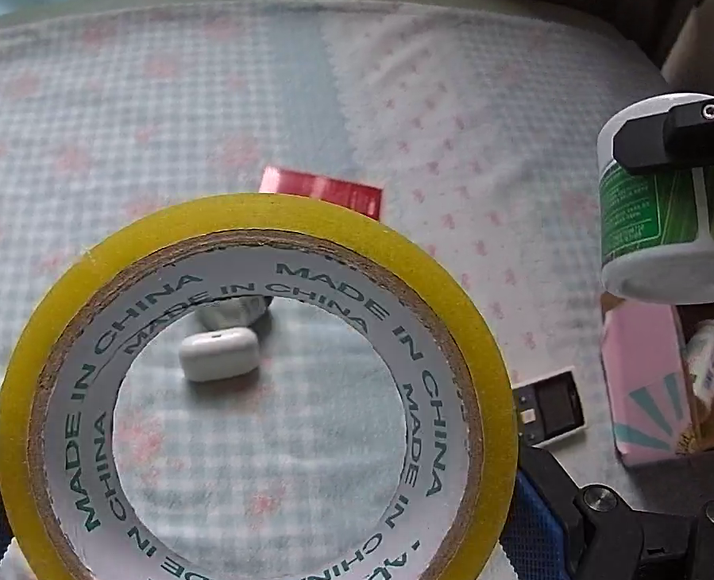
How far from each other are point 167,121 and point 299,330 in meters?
0.259

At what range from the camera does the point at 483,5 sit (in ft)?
2.093

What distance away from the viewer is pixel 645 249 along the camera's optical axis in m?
0.134

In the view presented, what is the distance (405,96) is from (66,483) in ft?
1.709

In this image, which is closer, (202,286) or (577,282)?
(202,286)

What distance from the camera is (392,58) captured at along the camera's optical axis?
546mm

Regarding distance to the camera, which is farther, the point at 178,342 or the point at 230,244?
the point at 178,342

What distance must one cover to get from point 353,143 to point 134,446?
347 mm

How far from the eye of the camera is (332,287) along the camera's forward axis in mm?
99

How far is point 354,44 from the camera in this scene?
54.5 centimetres

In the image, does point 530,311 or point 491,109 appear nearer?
point 530,311

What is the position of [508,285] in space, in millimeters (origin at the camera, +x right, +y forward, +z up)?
(140, 436, 3)

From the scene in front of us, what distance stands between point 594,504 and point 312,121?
0.466 meters

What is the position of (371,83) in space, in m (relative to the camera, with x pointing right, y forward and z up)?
(0.022, 0.520, 0.231)

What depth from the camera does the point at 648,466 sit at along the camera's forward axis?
1.254ft

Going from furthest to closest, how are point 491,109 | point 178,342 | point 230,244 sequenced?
point 491,109, point 178,342, point 230,244

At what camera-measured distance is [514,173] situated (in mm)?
495

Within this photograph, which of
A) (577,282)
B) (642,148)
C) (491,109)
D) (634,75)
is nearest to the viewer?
(642,148)

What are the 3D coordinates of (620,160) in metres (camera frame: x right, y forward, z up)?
(0.087, 0.138, 0.039)

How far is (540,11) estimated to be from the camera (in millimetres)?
678

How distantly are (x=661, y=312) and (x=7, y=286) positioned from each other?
0.558 meters

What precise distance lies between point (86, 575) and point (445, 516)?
0.070 metres

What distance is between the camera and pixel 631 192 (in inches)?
5.52
